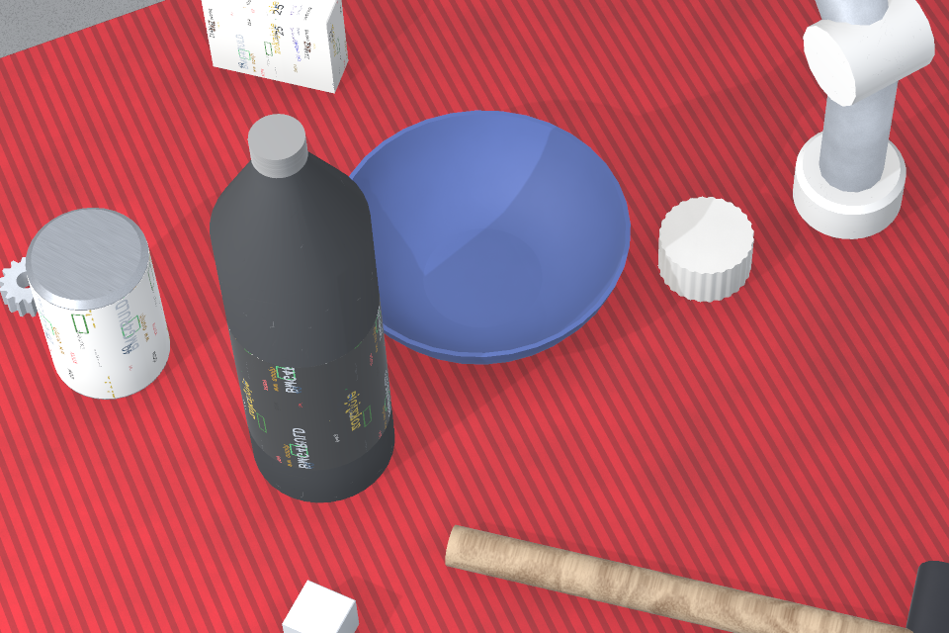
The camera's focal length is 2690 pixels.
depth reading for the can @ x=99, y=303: 5 ft
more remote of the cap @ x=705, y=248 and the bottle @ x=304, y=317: the cap
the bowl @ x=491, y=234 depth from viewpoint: 6 ft
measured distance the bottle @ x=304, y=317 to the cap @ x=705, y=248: 1 ft
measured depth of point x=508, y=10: 6 ft
